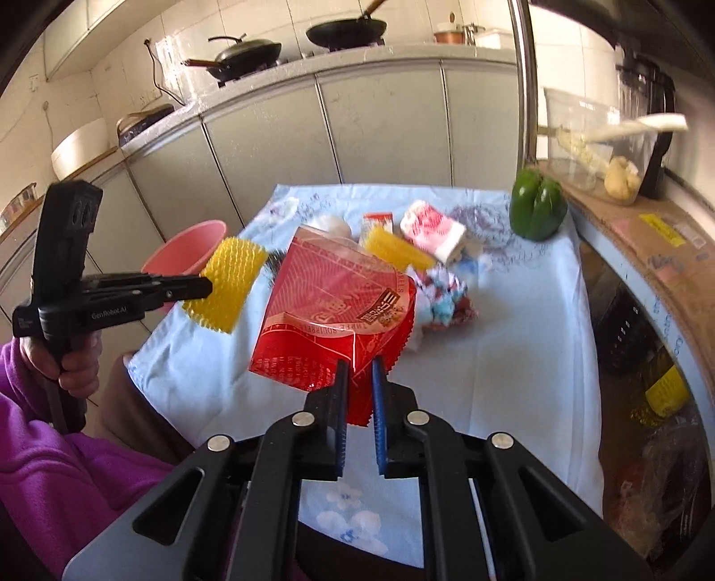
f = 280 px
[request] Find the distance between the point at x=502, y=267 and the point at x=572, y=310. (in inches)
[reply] About 4 inches apart.
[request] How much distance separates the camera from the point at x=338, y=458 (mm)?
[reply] 66 millimetres or so.
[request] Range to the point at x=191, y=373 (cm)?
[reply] I'd say 25 centimetres.
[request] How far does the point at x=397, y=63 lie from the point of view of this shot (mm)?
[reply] Estimated at 606 millimetres.
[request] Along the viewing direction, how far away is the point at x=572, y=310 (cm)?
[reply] Somewhere near 22 centimetres.
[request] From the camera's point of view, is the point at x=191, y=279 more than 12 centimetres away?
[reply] Yes.
